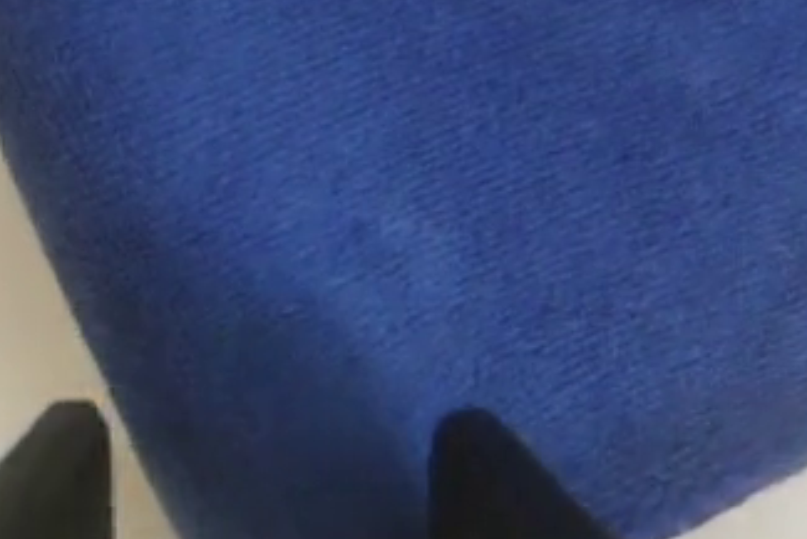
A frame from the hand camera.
Q1. Is the blue towel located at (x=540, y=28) within 3 cm of the gripper's line of approach? (yes/no)
A1. No

Q2. Forward gap along the gripper's axis between gripper tips and the blue towel, in cm? Digits only.
A2. 2.6

